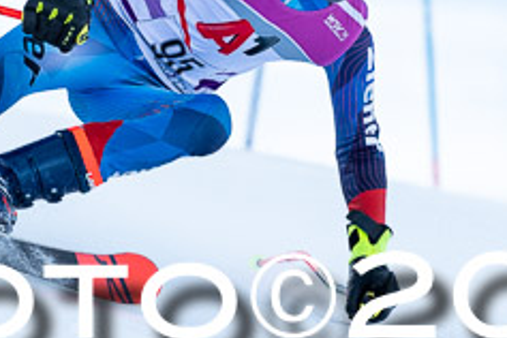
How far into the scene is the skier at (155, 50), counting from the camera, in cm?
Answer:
Around 387 centimeters.
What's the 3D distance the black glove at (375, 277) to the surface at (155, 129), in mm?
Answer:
Straight line: 622 millimeters.
